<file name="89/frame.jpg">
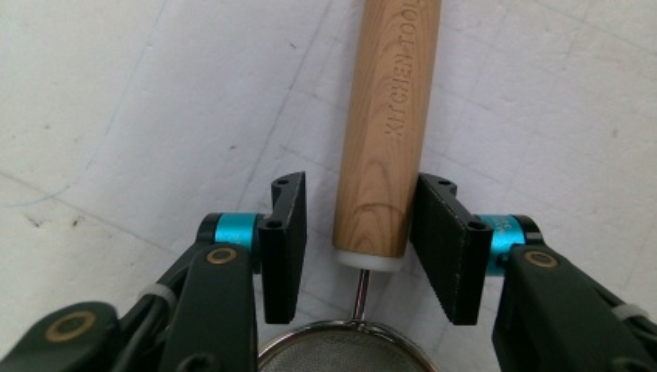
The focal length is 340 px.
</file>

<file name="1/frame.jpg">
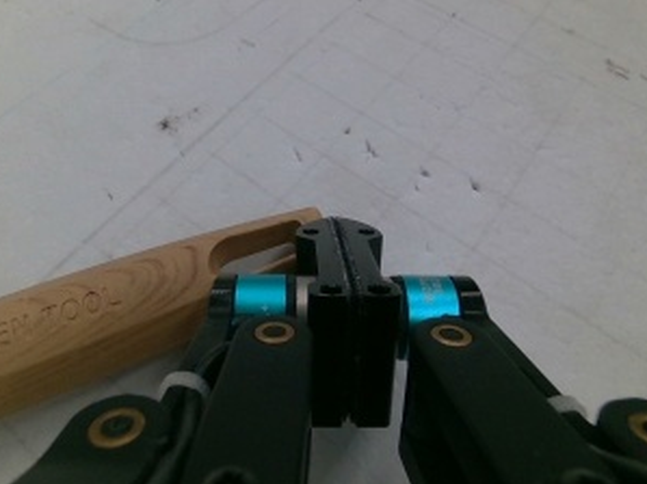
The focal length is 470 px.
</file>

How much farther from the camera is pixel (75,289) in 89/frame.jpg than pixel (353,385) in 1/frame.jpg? 2.9 cm.
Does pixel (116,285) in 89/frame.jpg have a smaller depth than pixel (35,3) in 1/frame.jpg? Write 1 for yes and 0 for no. 1
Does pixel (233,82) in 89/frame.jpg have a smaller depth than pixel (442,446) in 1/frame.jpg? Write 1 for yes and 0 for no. 0
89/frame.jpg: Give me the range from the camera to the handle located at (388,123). 9.4 cm.
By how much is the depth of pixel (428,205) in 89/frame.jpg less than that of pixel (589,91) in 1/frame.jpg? 7.6 cm.
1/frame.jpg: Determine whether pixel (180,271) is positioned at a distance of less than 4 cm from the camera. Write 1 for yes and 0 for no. 0
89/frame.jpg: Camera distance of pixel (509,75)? 10.8 cm.
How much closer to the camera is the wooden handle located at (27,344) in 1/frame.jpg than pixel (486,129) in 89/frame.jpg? 2.2 cm.
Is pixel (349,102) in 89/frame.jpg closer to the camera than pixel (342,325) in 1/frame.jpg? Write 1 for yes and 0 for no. 0
